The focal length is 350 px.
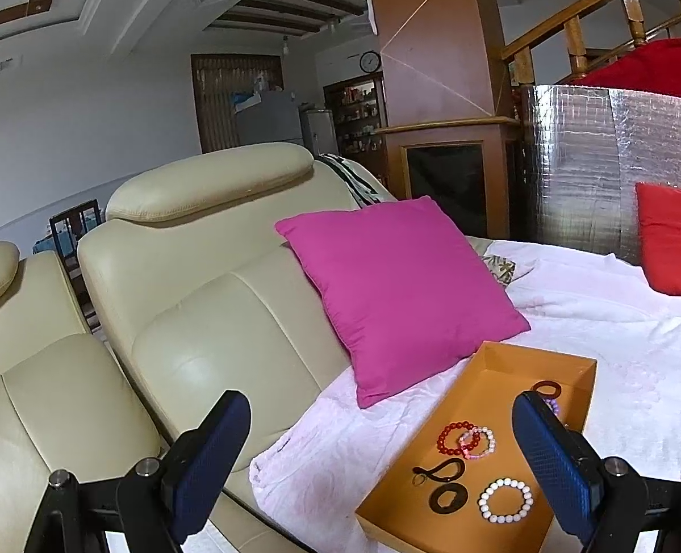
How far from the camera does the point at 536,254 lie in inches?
31.43

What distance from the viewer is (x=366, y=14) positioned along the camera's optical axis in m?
3.729

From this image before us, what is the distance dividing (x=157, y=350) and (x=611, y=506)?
0.578m

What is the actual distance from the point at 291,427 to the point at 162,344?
0.249m

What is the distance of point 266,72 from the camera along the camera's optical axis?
13.602 feet

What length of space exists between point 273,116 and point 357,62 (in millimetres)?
1561

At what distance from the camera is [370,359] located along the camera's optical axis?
0.543 m

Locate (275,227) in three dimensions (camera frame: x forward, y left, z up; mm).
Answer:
(676, 128, 97)

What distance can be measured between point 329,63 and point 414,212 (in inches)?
198.48

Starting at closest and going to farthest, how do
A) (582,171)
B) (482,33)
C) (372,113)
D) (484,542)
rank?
(484,542) < (482,33) < (582,171) < (372,113)

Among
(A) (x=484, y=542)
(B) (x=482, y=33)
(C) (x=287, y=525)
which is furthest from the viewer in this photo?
(B) (x=482, y=33)

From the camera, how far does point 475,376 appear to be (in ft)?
1.729

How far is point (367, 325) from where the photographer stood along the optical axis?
21.75 inches

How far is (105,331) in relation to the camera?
61.1 centimetres

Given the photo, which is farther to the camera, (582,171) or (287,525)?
(582,171)

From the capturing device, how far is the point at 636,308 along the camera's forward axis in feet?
1.930

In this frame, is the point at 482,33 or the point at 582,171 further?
the point at 582,171

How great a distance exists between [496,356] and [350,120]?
496.4 cm

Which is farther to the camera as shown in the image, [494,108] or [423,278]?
[494,108]

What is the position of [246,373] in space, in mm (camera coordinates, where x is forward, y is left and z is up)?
(525, 152, -151)

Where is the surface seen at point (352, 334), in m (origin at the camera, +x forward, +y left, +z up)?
(0.563, -0.019, -0.094)

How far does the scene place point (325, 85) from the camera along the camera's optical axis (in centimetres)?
488.5

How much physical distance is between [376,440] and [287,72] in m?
5.375
